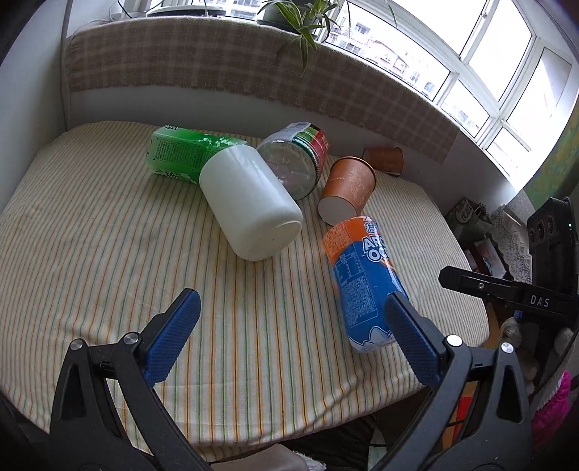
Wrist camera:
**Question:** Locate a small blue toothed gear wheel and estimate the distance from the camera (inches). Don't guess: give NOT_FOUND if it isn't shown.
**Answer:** NOT_FOUND

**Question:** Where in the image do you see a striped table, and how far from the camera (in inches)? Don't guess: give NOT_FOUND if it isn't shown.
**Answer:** (108,235), 6.7in

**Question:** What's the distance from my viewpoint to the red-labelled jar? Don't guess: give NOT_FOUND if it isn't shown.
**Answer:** Roughly 9.2in.

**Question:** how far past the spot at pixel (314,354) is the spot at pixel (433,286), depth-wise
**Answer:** Close to 4.3in.

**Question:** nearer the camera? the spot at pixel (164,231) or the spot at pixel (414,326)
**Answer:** Pretty sure it's the spot at pixel (414,326).

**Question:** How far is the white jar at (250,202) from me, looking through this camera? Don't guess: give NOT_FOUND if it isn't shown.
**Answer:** It's about 7.0in away.

